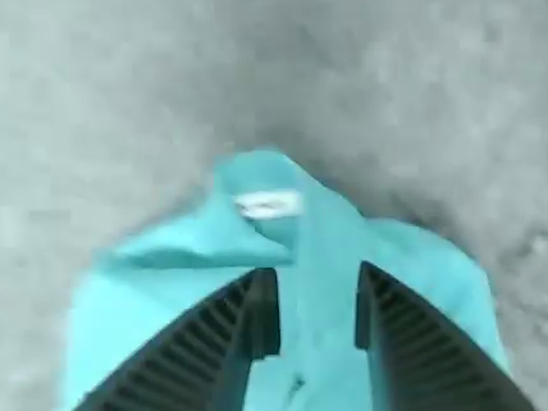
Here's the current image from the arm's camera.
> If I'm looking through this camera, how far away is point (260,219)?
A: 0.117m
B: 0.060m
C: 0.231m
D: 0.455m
C
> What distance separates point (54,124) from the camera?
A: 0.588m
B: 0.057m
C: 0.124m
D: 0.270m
D
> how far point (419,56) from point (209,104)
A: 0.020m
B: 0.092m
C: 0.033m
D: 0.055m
B
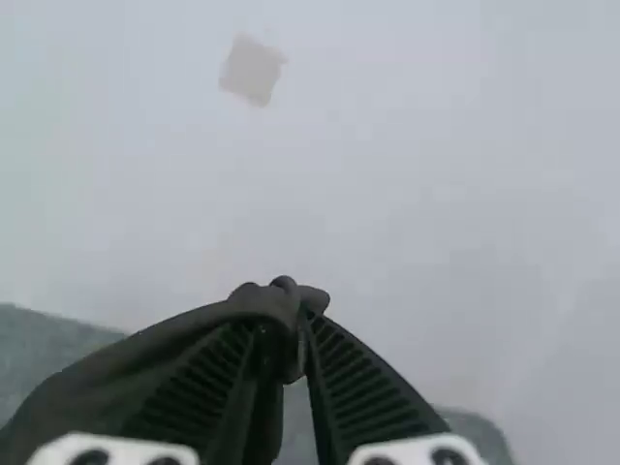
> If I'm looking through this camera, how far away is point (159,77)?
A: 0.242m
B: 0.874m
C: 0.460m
C
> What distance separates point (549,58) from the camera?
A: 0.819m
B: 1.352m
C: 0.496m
C
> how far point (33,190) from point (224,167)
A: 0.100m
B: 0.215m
B
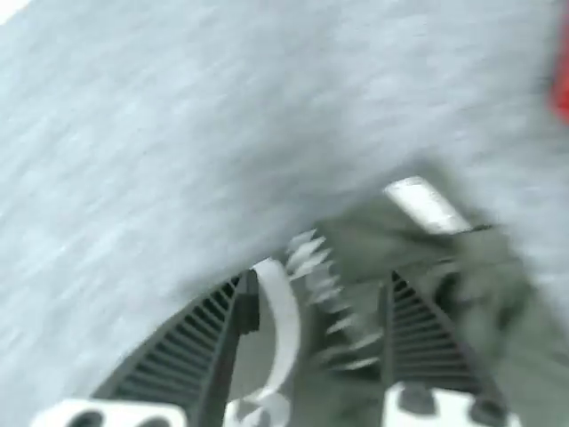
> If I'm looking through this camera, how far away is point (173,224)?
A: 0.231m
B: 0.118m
A
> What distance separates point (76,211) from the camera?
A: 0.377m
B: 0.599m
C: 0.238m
C
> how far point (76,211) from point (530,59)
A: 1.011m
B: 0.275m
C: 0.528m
B
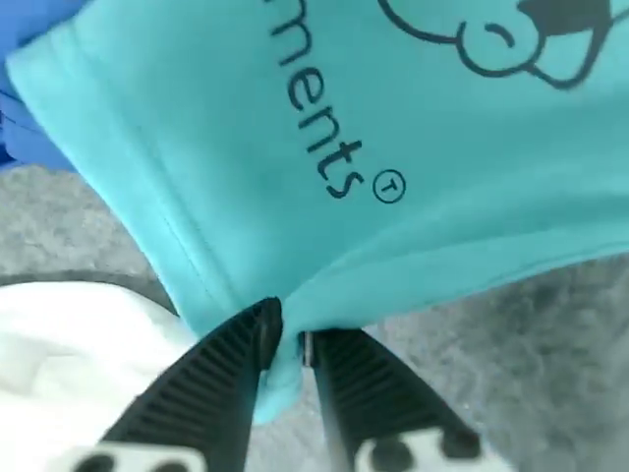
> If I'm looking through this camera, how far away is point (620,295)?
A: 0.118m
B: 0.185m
B
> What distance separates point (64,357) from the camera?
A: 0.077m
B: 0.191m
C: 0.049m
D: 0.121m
B
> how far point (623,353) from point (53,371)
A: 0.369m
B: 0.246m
B
